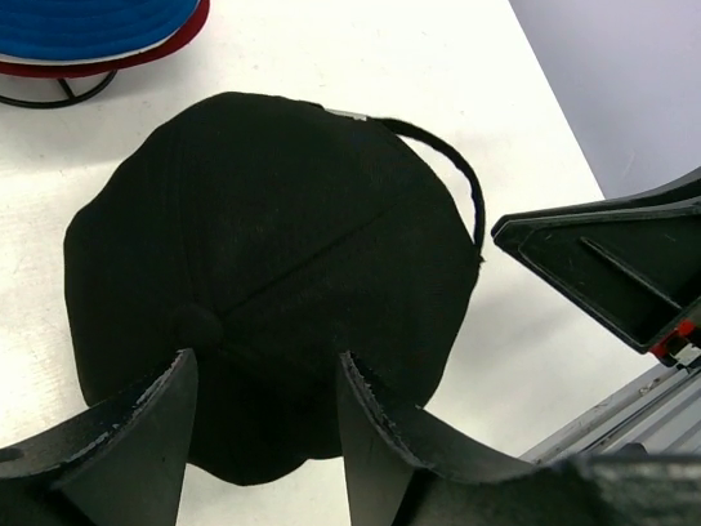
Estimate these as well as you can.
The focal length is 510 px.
Is the gripper pointing at the black cap tightly enough, meaning within 4 centimeters? Answer in JSON.
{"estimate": true}
Compared with the jaws, is the red brim on the left or the right? Answer in JSON.
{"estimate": "left"}
Where does the blue hat sit laterally compared with the fingertips? Give it in centimetres. Answer in JSON. Count right as positive.
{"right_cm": -13.4}
